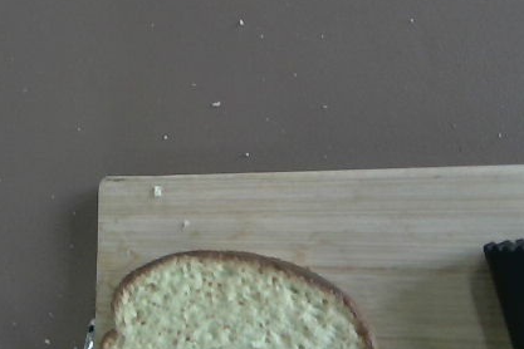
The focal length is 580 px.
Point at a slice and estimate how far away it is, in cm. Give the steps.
Pixel: (223, 332)
Endpoints: (111, 332), (370, 332)
Apparent span = 370 − 111 = 259 px
Real span ≈ 9.8 cm
Depth = focal length × real span / apparent span = 580 × 9.8 / 259 = 21.9 cm
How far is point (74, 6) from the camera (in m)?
0.30
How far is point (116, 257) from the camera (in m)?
0.25
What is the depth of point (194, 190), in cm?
24.8
